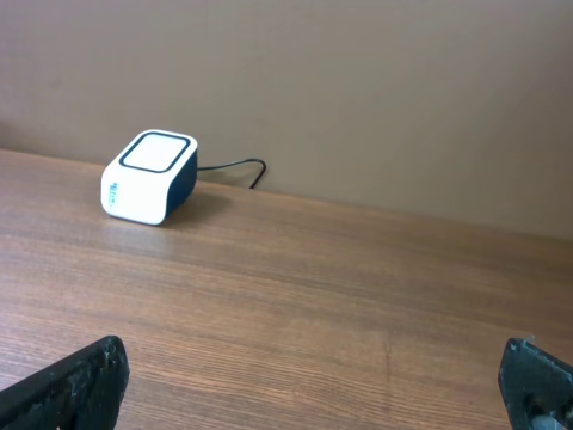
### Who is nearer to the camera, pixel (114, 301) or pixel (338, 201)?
Pixel (114, 301).

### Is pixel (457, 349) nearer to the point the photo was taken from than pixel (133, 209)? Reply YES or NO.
YES.

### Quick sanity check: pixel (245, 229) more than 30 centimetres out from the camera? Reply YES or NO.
YES.

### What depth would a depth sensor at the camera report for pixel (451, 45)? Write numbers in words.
Fifty-two centimetres.

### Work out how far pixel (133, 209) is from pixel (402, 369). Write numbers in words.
Thirty-seven centimetres.

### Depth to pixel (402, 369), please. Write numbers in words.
Thirty-three centimetres.

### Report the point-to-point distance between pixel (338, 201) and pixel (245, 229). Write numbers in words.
Nineteen centimetres.

